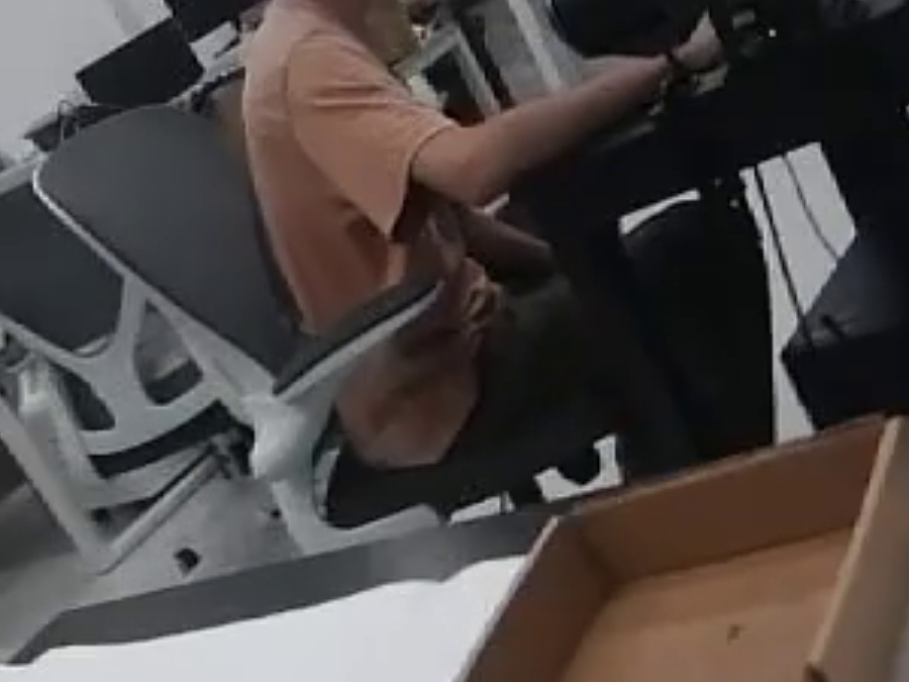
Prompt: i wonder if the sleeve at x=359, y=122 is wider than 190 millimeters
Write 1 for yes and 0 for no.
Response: 0

